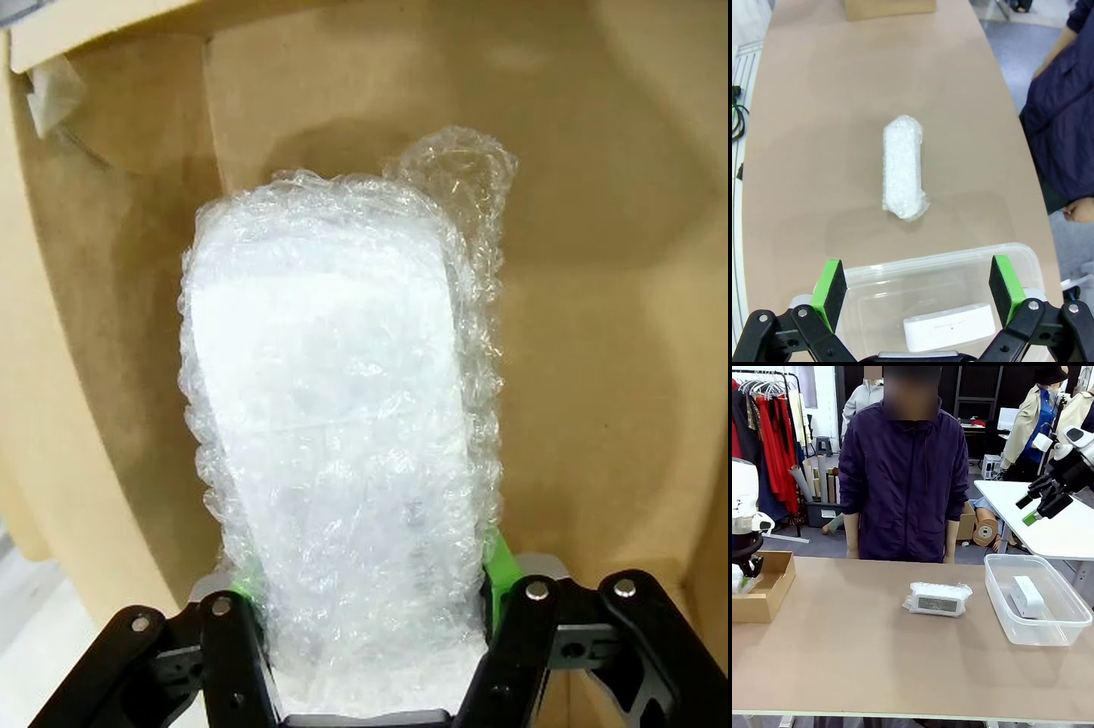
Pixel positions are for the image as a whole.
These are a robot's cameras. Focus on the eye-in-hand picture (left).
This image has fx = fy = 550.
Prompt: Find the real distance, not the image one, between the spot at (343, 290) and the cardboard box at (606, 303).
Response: 111 mm

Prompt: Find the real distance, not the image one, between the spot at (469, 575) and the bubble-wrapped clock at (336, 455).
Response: 41 mm

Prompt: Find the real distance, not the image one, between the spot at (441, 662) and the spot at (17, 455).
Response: 167 mm

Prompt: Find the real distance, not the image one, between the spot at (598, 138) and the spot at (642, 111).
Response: 17 mm

